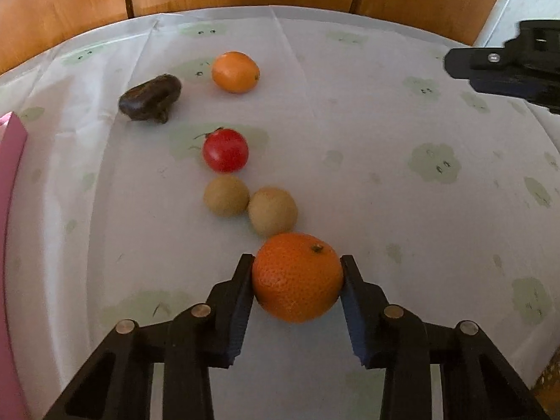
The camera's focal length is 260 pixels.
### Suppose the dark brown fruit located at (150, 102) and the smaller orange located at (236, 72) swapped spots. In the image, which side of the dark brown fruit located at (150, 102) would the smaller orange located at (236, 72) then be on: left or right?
left

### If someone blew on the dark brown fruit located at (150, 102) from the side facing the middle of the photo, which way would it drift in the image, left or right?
left

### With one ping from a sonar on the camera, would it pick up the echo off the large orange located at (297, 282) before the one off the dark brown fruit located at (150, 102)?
yes

